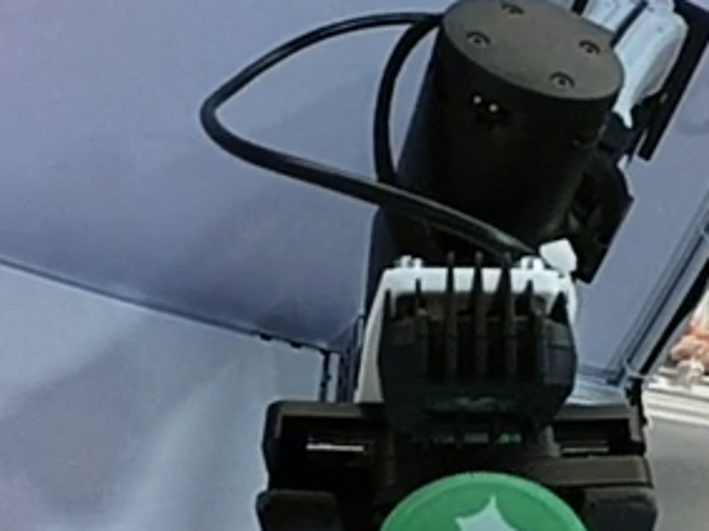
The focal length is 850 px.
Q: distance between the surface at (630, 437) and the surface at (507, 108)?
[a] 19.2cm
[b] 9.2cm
b
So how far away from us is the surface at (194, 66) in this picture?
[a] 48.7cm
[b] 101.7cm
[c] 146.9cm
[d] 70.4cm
d
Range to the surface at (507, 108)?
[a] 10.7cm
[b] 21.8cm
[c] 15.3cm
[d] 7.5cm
b
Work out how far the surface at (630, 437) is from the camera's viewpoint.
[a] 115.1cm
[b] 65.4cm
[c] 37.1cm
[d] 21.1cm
d
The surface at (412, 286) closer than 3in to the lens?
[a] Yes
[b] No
b
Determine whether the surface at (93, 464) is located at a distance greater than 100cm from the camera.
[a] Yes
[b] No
b
